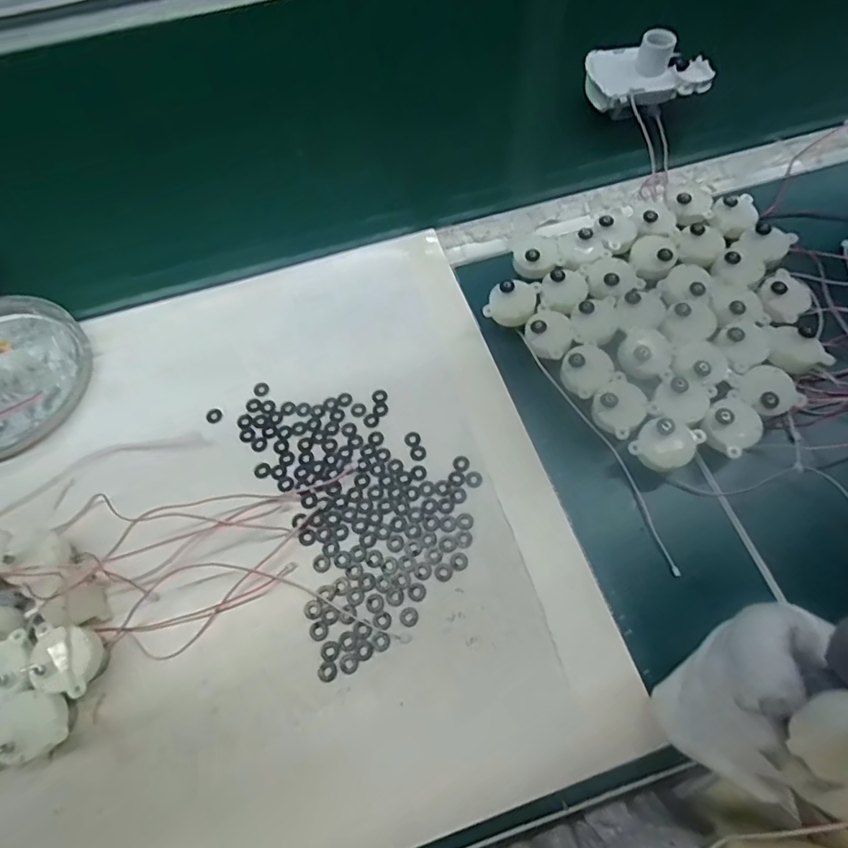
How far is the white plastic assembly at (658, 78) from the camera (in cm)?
45.3
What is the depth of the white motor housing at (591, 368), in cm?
34.2
